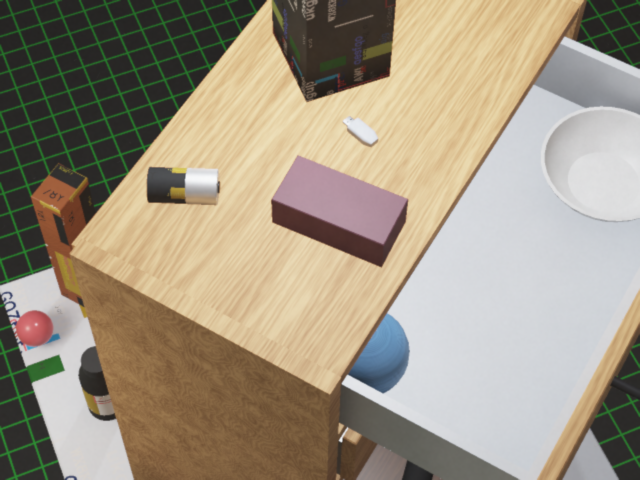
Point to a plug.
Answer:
[361, 131]

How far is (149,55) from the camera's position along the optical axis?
2.644 metres

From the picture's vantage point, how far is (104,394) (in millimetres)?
1408

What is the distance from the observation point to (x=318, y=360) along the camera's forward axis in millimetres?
936

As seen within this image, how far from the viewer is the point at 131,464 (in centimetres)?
130.5

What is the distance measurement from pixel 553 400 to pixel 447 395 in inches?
3.10

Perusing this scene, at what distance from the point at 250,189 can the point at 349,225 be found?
9.2 cm

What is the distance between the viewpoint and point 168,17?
269.4 centimetres

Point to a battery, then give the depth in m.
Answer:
[183,186], 0.980 m

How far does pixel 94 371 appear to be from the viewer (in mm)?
1379

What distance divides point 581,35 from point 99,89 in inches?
36.71

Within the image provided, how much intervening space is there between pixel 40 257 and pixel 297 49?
58.04 inches

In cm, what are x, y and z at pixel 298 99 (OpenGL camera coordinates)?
(-1.6, 10.7, -105.1)

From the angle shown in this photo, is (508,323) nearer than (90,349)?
Yes

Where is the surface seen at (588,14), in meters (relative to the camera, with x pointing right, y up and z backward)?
(0.526, 0.442, -2.707)

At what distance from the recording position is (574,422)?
3.058ft

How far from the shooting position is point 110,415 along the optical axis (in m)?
1.452

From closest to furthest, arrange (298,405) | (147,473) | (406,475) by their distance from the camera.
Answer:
(298,405), (406,475), (147,473)

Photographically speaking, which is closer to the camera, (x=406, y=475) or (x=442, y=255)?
(x=442, y=255)
